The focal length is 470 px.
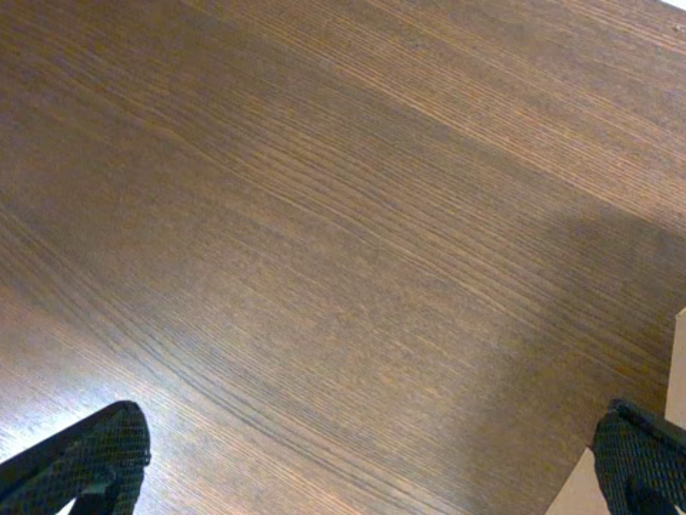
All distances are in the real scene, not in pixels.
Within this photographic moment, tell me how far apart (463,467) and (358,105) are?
281 mm

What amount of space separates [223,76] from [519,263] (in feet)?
0.91

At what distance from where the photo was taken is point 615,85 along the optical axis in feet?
1.06

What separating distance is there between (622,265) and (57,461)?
1.122ft

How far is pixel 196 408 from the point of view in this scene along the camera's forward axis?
36.9 cm

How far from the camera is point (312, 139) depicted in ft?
1.20

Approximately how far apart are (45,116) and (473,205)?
36.9 cm

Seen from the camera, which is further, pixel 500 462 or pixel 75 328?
pixel 75 328

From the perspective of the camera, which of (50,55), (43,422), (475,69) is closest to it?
(475,69)

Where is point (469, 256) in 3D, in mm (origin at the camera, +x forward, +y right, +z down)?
(336, 94, -1)

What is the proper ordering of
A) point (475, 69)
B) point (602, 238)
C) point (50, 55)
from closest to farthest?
point (602, 238) → point (475, 69) → point (50, 55)

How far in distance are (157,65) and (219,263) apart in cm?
17.7

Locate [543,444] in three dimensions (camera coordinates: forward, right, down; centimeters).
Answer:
(31.5, 14.2, 13.2)

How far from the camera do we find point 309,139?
0.37 meters

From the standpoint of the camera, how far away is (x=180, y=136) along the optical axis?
1.278ft

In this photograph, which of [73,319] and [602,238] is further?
[73,319]

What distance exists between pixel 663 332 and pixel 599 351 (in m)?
0.05

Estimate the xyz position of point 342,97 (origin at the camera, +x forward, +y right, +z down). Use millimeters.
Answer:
(364, 0, -125)

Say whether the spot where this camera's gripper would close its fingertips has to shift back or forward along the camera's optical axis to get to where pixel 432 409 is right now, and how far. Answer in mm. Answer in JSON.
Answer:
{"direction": "forward", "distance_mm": 238}

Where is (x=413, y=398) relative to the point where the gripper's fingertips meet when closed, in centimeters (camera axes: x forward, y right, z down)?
(24.1, 4.5, 6.9)

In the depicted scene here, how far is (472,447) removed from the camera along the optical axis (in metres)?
0.33

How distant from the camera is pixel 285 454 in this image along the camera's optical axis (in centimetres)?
35.2

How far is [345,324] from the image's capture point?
350 millimetres

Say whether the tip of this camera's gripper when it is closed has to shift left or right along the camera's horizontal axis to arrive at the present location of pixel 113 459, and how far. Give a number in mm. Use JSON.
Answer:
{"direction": "left", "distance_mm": 48}

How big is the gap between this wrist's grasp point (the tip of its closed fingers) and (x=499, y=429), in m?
0.27

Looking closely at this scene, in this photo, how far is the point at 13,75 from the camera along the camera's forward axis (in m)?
0.43
